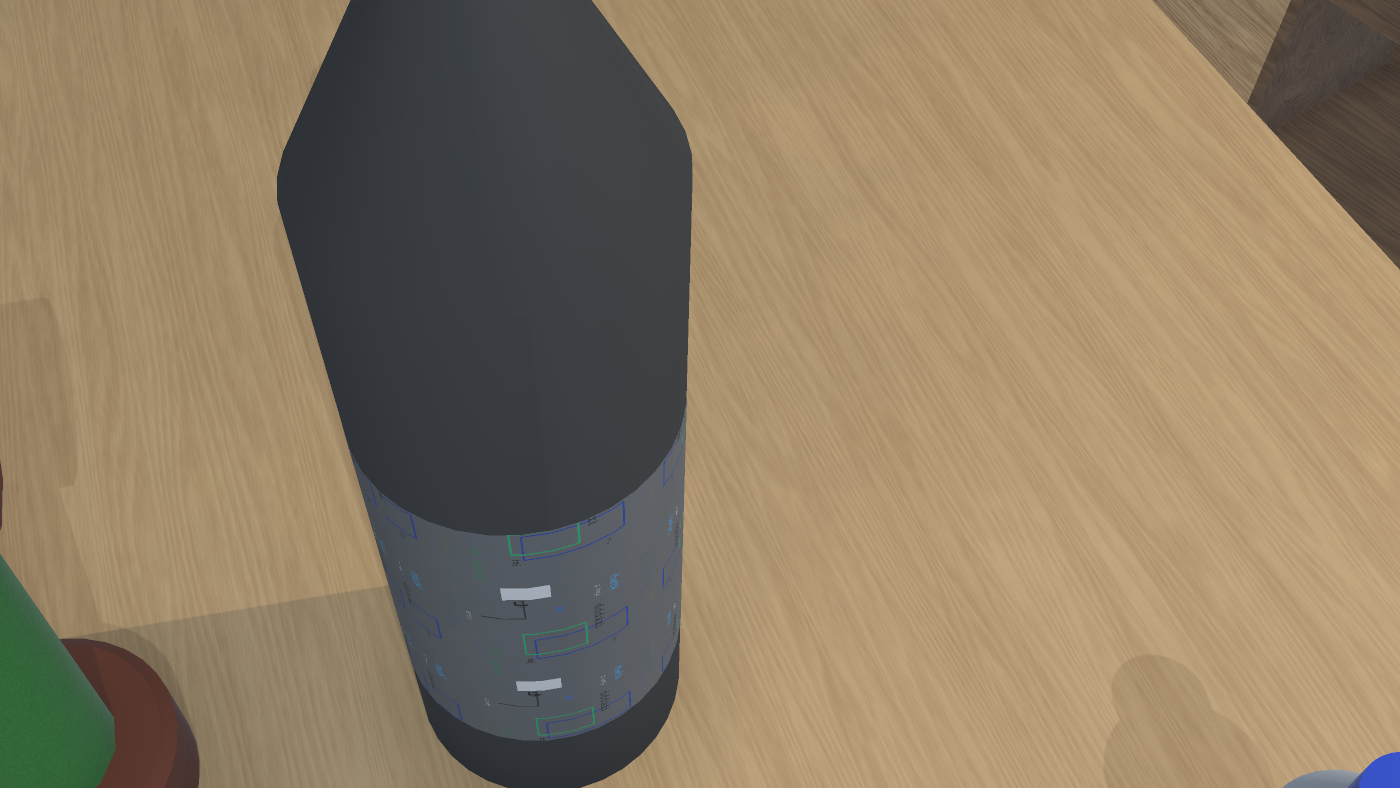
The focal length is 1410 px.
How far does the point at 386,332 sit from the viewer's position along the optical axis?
28.2cm

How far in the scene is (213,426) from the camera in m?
0.544

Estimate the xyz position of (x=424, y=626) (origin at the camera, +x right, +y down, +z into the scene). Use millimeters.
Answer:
(-76, 64, 389)

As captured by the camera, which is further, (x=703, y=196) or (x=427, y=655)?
(x=703, y=196)

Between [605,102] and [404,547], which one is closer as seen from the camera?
[605,102]

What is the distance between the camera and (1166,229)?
24.53 inches

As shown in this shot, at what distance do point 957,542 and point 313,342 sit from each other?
0.267m

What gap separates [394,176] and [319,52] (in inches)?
17.92

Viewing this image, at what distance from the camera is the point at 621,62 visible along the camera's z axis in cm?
28.1

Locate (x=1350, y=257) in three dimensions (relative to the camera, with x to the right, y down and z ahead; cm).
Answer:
(28.3, -5.9, 61.5)

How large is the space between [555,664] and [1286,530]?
294 mm

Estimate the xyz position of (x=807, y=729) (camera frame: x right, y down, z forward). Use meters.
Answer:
(0.036, 0.112, 0.473)

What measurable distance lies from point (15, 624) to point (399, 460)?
122 millimetres

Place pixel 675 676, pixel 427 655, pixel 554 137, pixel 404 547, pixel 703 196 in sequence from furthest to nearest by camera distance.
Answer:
1. pixel 703 196
2. pixel 675 676
3. pixel 427 655
4. pixel 404 547
5. pixel 554 137

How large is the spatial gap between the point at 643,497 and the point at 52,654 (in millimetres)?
171

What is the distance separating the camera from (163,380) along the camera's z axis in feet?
1.829

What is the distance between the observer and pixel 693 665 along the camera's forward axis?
48.7 cm

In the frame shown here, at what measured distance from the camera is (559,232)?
0.891 ft

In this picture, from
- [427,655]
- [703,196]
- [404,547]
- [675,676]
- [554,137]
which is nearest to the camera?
[554,137]

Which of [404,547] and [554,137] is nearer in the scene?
[554,137]

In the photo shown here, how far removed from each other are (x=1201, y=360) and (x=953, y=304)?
10.3 cm

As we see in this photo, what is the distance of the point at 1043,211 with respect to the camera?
62.8 centimetres

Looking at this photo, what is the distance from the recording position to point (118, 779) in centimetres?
42.0
